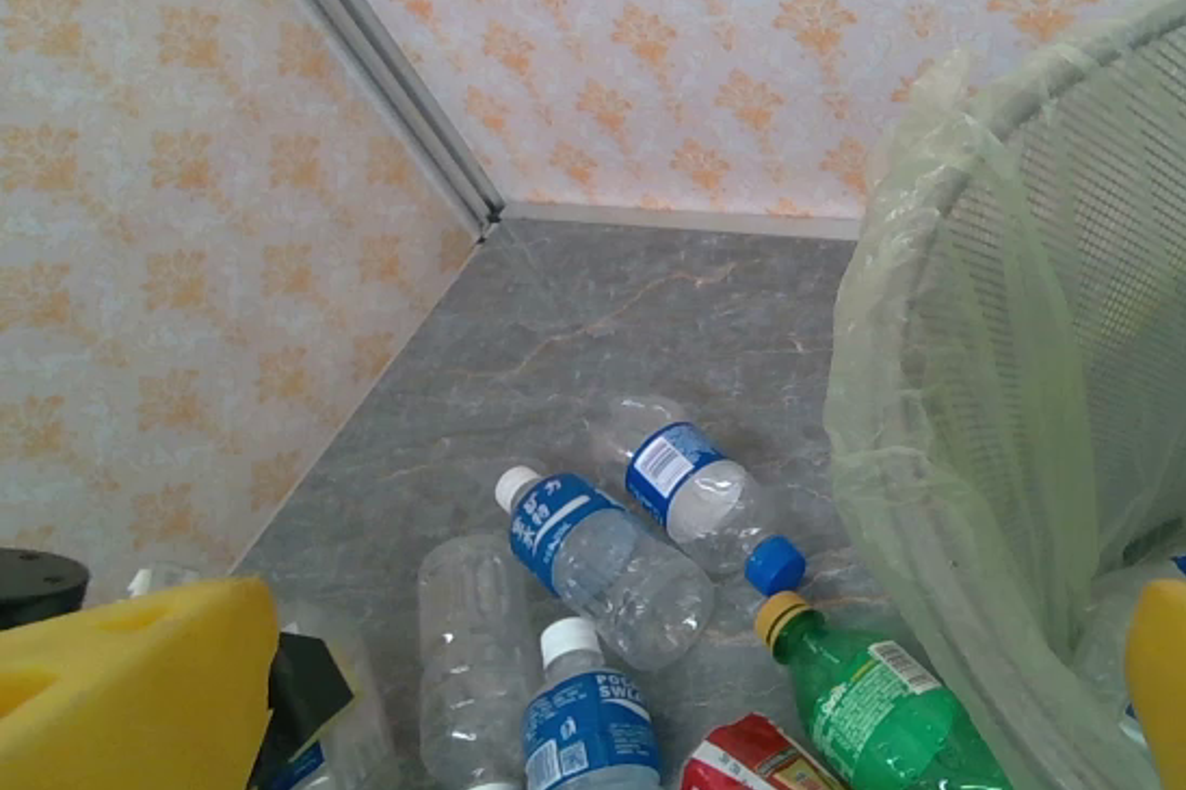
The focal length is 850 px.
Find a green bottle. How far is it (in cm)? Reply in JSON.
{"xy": [888, 726], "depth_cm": 35.0}
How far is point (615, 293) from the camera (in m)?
0.70
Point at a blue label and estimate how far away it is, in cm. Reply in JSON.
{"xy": [589, 726], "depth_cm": 39.5}
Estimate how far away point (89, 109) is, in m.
0.60
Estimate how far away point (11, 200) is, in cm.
56.8
